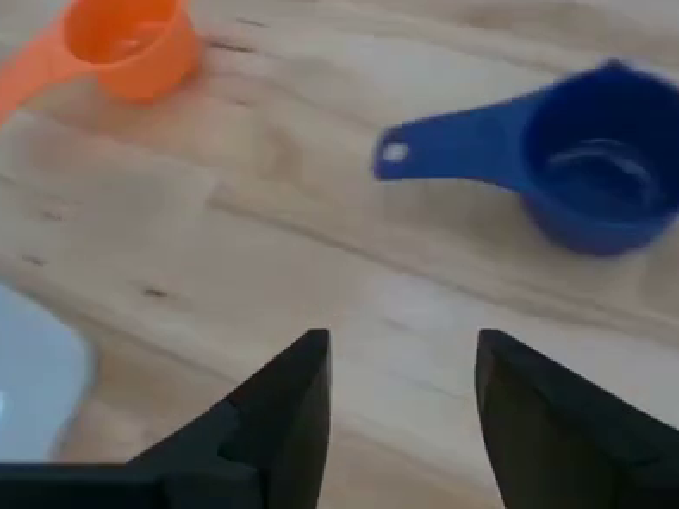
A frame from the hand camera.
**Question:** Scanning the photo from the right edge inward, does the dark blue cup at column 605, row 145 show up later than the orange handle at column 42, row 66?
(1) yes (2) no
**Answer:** 2

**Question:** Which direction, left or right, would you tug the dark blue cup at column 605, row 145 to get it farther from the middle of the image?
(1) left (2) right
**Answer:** 2

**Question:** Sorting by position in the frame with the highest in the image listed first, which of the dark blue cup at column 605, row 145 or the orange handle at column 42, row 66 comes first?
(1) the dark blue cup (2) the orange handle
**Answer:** 2

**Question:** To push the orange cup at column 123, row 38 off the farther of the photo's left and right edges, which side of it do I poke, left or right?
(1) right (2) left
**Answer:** 2

